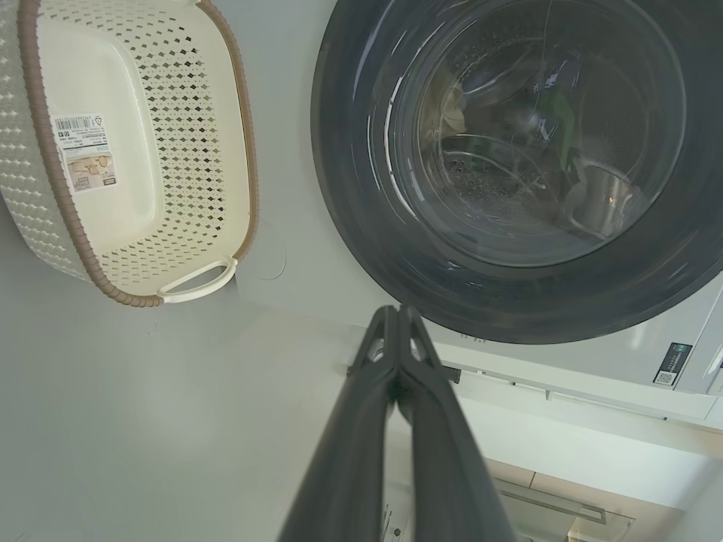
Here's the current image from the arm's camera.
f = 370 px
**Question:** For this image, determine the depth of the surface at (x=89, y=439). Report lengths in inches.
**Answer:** 21.4

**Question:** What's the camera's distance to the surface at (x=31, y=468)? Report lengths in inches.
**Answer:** 18.5

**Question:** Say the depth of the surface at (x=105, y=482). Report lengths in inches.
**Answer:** 22.7

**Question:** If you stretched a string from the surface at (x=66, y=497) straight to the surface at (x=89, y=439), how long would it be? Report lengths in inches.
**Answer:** 2.9

